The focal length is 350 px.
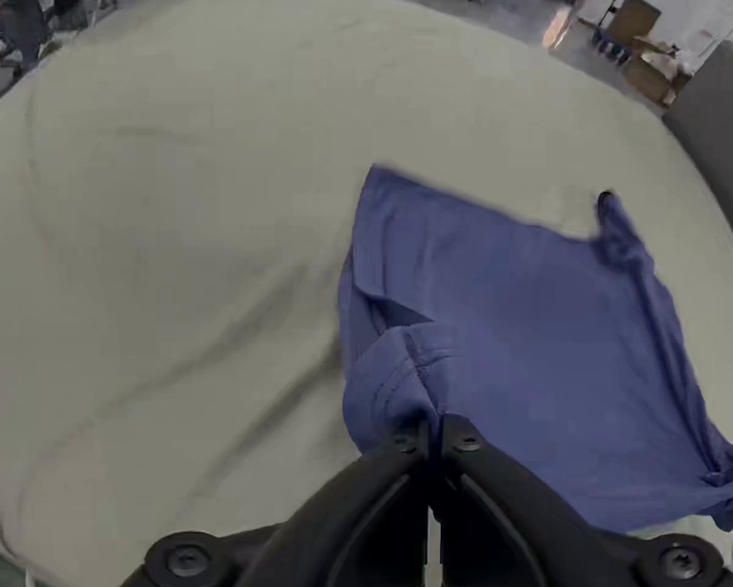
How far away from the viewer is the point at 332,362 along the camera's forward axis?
1.018 ft

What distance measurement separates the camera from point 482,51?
0.756 m

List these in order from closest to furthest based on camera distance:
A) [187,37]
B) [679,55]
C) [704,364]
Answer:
[704,364] → [187,37] → [679,55]

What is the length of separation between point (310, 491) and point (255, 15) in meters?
0.917

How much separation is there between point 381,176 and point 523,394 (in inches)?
12.11

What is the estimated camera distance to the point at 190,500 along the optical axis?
0.761ft

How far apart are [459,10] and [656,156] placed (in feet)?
9.952

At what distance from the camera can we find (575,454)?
287 mm

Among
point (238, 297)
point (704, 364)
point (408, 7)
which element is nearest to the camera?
point (238, 297)

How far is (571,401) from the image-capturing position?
12.53 inches

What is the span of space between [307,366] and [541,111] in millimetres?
731

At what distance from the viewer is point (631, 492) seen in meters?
0.265

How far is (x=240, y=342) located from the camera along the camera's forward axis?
0.304 m

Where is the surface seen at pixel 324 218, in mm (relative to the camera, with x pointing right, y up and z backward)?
(-48, 83, -384)

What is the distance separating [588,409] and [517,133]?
0.501 meters

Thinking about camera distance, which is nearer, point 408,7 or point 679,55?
point 408,7

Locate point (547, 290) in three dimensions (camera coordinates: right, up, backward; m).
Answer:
(0.219, 0.001, -0.386)

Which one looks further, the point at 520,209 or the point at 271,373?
the point at 520,209

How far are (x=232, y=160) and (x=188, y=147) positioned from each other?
0.070m

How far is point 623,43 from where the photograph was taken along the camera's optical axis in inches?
126.82

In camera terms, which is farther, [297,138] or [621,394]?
[297,138]

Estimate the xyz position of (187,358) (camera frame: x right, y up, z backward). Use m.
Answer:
(-0.160, -0.059, -0.286)

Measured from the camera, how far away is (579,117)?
683 millimetres
